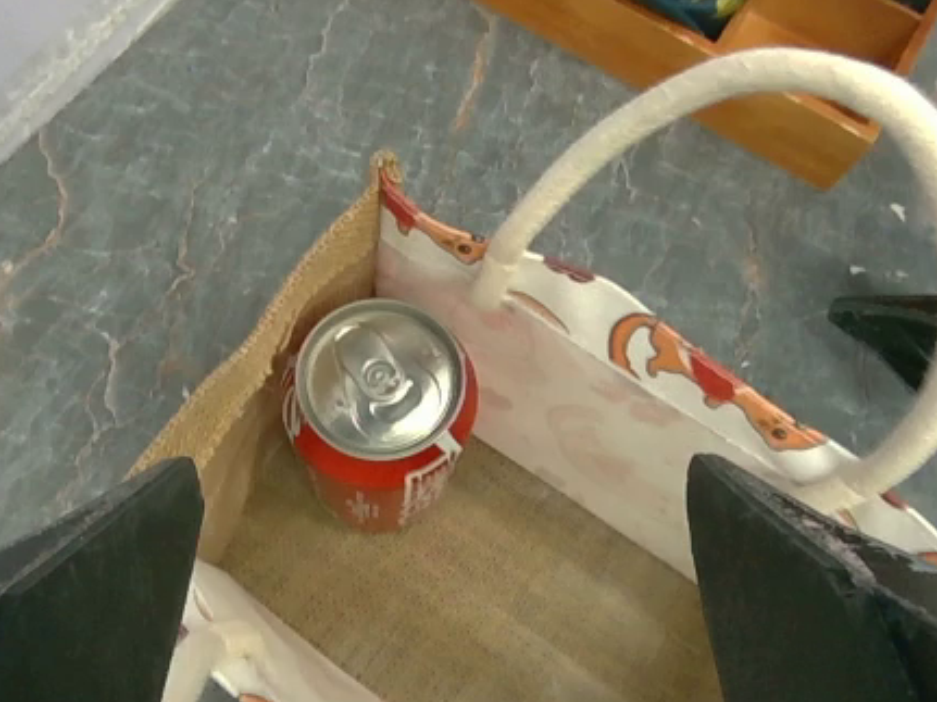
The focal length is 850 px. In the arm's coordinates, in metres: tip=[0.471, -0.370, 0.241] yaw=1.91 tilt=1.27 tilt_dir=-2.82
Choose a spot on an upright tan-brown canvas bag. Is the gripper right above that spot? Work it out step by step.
Upright tan-brown canvas bag: at (657, 409)
Where the gripper would land: (413, 605)
Offset right in the image ≈ 0.074 m
Offset up in the image ≈ 0.047 m
Image right, in the arm's axes = (cos(yaw), sin(yaw)) = (cos(1.91), sin(1.91)) = (-0.333, 0.943)
Image up, in the arm's axes = (-sin(yaw), cos(yaw)) = (-0.943, -0.333)
Move = offset right * image right + offset up * image up = 0.074 * (-0.333, 0.943) + 0.047 * (-0.943, -0.333) = (-0.069, 0.054) m
Target = tip + move = (0.471, -0.370) + (-0.069, 0.054) = (0.402, -0.316) m
Distance to move = sqrt((-0.069)^2 + 0.054^2) = 0.088 m
Lined up (within 0.02 m)? 0.088 >= 0.02, so no
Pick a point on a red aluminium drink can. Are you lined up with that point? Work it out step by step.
Red aluminium drink can: at (379, 409)
Where the gripper would land: (413, 605)
Offset right in the image ≈ -0.014 m
Offset up in the image ≈ 0.047 m
Image right, in the arm's axes = (cos(yaw), sin(yaw)) = (cos(1.91), sin(1.91)) = (-0.333, 0.943)
Image up, in the arm's axes = (-sin(yaw), cos(yaw)) = (-0.943, -0.333)
Move = offset right * image right + offset up * image up = -0.014 * (-0.333, 0.943) + 0.047 * (-0.943, -0.333) = (-0.040, -0.029) m
Target = tip + move = (0.471, -0.370) + (-0.040, -0.029) = (0.431, -0.399) m
Distance to move = sqrt((-0.040)^2 + (-0.029)^2) = 0.049 m
Lined up (within 0.02 m)? 0.049 >= 0.02, so no
